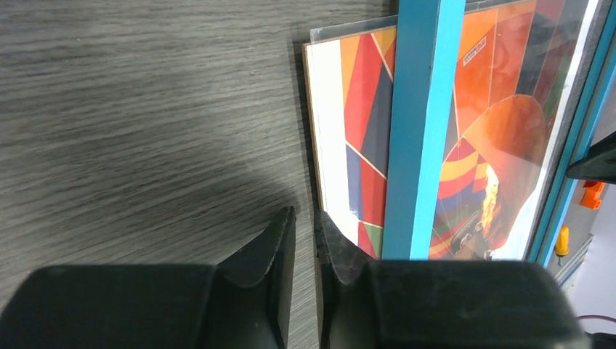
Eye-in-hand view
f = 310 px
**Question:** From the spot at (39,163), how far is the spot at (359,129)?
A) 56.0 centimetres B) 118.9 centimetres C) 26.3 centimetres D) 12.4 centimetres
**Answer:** D

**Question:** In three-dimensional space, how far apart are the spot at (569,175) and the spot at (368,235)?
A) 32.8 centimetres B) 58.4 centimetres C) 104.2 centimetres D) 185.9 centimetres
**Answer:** A

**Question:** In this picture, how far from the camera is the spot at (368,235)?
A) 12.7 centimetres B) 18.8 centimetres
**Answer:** B

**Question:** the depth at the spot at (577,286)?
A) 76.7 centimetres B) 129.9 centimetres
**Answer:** A

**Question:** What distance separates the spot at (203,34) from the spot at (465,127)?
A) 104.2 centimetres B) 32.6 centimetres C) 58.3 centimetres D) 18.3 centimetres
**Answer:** D

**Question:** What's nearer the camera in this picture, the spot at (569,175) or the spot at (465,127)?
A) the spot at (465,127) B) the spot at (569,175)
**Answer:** A

